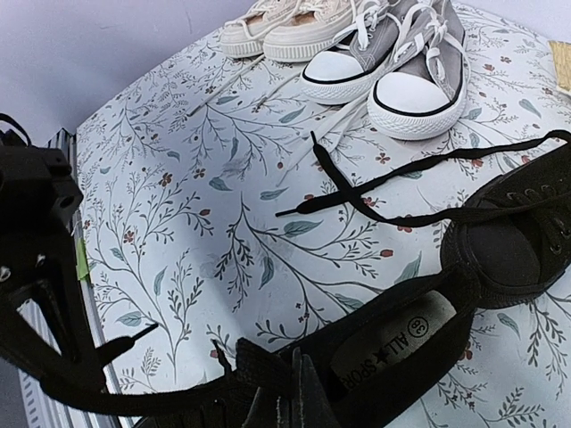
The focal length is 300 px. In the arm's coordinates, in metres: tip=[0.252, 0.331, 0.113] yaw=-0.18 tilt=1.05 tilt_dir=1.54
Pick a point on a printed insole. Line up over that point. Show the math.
Printed insole: pixel (381, 345)
Where the gripper would land: (291, 367)
Gap right in the picture ≈ 0.033 m
Gap up in the picture ≈ 0.015 m
Picture right, in the arm's axes = (cos(yaw), sin(yaw)) = (cos(-0.18), sin(-0.18)) = (0.984, -0.179)
Picture up, in the arm's axes = (-sin(yaw), cos(yaw)) = (0.179, 0.984)
Move = gap right × picture right + gap up × picture up = 0.033 × (0.984, -0.179) + 0.015 × (0.179, 0.984) = (0.035, 0.009) m
Target = tip + move = (0.252, 0.331) + (0.035, 0.009) = (0.287, 0.340) m
Distance to move = √(0.035² + 0.009²) = 0.036 m
Lined up to begin with (within 0.02 m)? 0.036 ≥ 0.02, so no
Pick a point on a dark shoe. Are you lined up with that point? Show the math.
Dark shoe: pixel (510, 232)
Where the gripper would land: (291, 367)
Gap right in the picture ≈ 0.124 m
Gap up in the picture ≈ 0.062 m
Picture right, in the arm's axes = (cos(yaw), sin(yaw)) = (cos(-0.18), sin(-0.18)) = (0.984, -0.179)
Picture up, in the arm's axes = (-sin(yaw), cos(yaw)) = (0.179, 0.984)
Move = gap right × picture right + gap up × picture up = 0.124 × (0.984, -0.179) + 0.062 × (0.179, 0.984) = (0.133, 0.039) m
Target = tip + move = (0.252, 0.331) + (0.133, 0.039) = (0.385, 0.370) m
Distance to move = √(0.133² + 0.039²) = 0.139 m
Lined up (within 0.02 m)? 0.139 ≥ 0.02, so no
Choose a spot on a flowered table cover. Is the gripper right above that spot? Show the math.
Flowered table cover: pixel (191, 254)
Where the gripper would land: (291, 367)
Gap right in the picture ≈ -0.117 m
Gap up in the picture ≈ 0.108 m
Picture right, in the arm's axes = (cos(yaw), sin(yaw)) = (cos(-0.18), sin(-0.18)) = (0.984, -0.179)
Picture up, in the arm's axes = (-sin(yaw), cos(yaw)) = (0.179, 0.984)
Move = gap right × picture right + gap up × picture up = -0.117 × (0.984, -0.179) + 0.108 × (0.179, 0.984) = (-0.096, 0.127) m
Target = tip + move = (0.252, 0.331) + (-0.096, 0.127) = (0.156, 0.458) m
Distance to move = √((-0.096)² + 0.127²) = 0.159 m
Lined up (within 0.02 m)? 0.159 ≥ 0.02, so no
